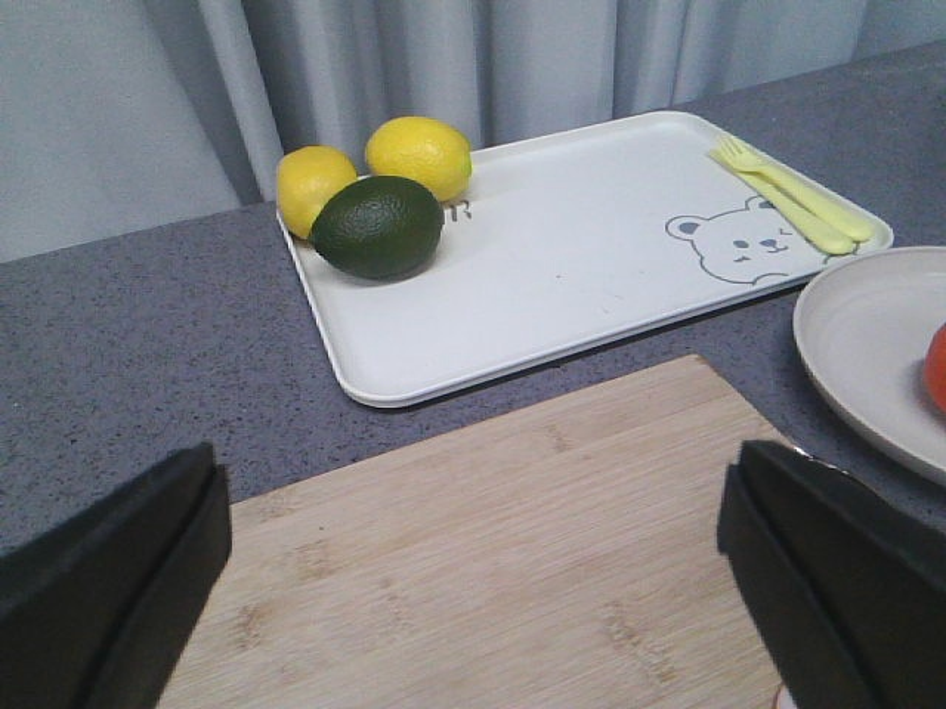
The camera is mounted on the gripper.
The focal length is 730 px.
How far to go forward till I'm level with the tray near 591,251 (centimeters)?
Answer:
38.6
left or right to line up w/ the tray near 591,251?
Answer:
right
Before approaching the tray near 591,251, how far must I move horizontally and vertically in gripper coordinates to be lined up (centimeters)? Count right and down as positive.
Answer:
[8.6, 5.6]
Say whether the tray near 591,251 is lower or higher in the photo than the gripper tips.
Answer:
higher
